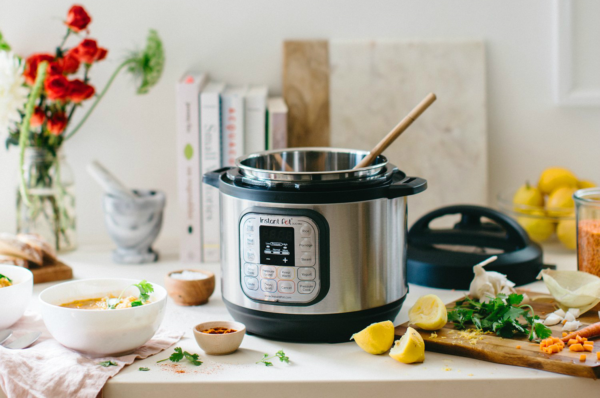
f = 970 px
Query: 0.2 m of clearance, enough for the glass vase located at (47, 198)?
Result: yep
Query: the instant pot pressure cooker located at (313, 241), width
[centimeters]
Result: About 26.9 cm across.
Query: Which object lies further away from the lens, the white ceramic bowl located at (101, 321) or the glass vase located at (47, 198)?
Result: The glass vase is more distant.
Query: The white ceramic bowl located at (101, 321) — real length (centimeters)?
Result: Around 16.3 cm long.
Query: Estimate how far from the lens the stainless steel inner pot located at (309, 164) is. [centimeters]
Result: That's 155.1 cm.
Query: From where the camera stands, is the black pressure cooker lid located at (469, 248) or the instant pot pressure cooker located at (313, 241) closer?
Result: The instant pot pressure cooker, I think.
